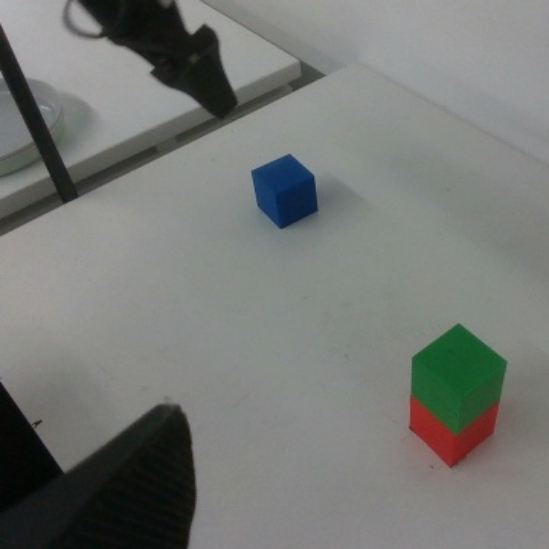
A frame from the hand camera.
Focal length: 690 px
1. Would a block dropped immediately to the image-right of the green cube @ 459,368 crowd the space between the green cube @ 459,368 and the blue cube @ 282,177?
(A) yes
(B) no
(B)
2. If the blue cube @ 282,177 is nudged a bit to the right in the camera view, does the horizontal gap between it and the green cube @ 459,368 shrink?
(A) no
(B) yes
(B)
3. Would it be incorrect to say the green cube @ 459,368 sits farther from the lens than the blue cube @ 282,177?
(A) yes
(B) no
(A)
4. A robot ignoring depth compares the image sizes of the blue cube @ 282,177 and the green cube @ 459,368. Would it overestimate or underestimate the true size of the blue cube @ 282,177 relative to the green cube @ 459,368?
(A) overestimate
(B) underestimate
(B)
